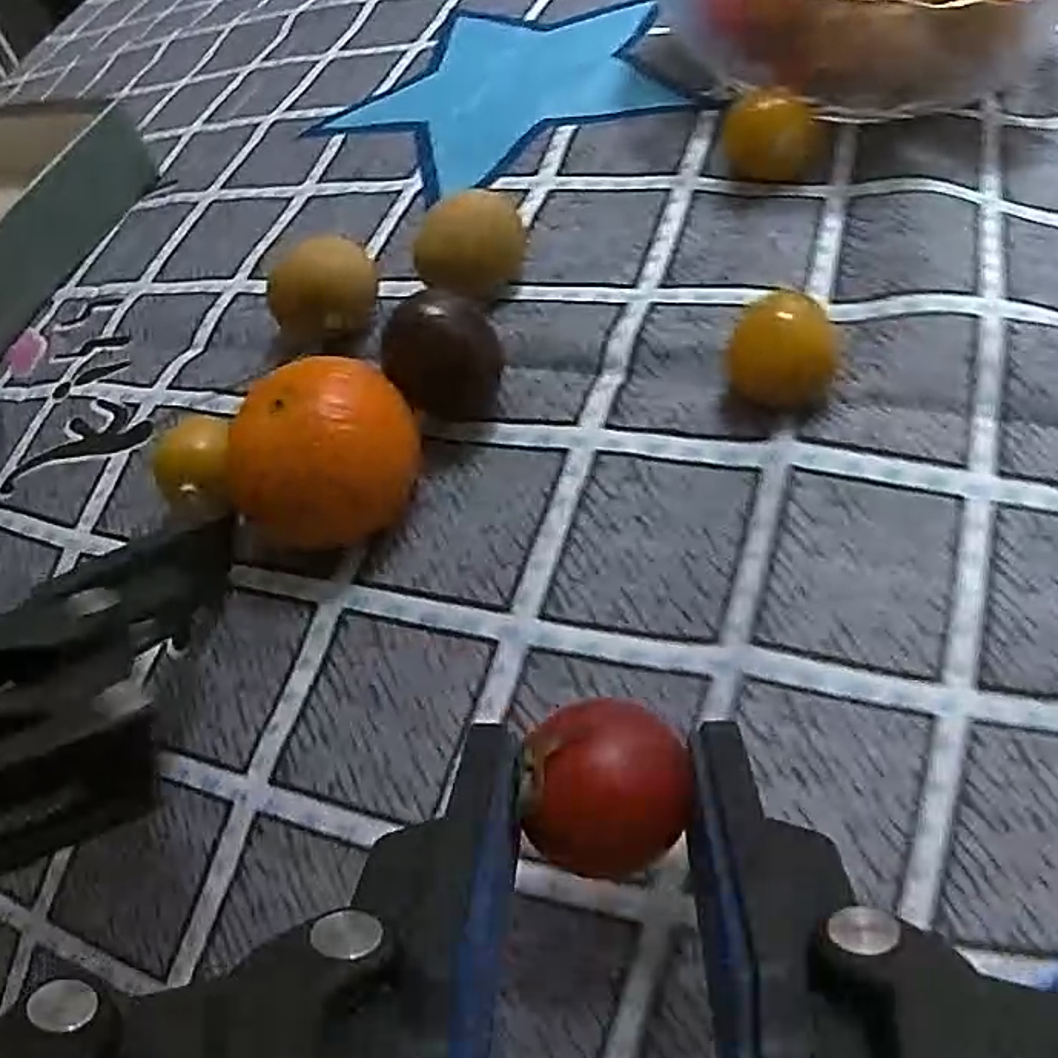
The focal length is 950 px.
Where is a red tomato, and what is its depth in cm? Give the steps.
Position in the image: (607, 768)
Edges: (608, 699), (608, 877)
Size in the image = 877 - 699 = 178 px
Physical size ≈ 2.2 cm
Distance from the camera = focal length × physical size / size in the image = 950 × 2.2 / 178 = 11.7 cm
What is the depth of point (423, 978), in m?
0.074
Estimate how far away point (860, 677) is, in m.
0.151
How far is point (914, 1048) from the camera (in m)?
0.061
